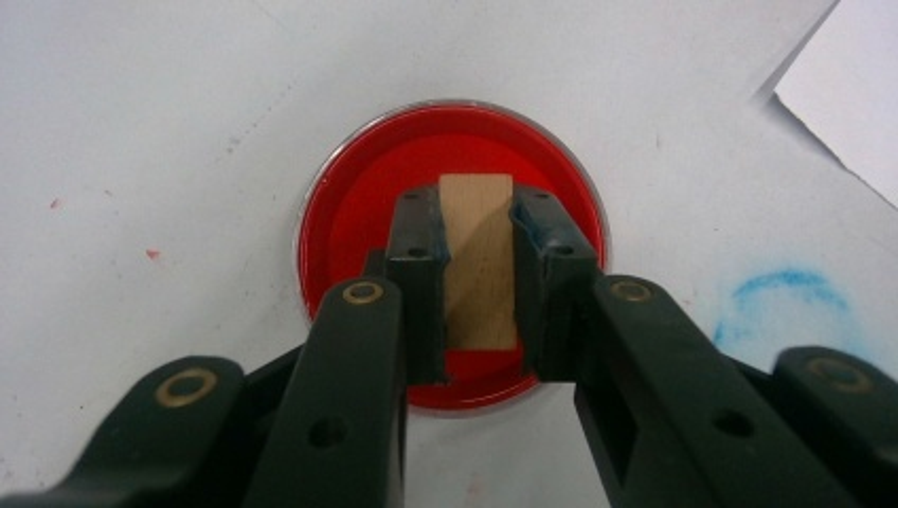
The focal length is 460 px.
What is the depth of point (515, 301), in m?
0.092
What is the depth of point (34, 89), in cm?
13.3
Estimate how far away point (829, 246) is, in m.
0.126
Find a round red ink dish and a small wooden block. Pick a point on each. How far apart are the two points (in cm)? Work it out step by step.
Round red ink dish: at (435, 138), depth: about 11.9 cm
Small wooden block: at (475, 195), depth: about 9.0 cm
Difference in the image plane: about 2.0 cm
Depth difference = 11.9 - 9.0 = 2.9 cm
Total distance = sqrt(difference in the image plane^2 + depth difference^2) = sqrt(2.0^2 + 2.9^2) = 3.5 cm
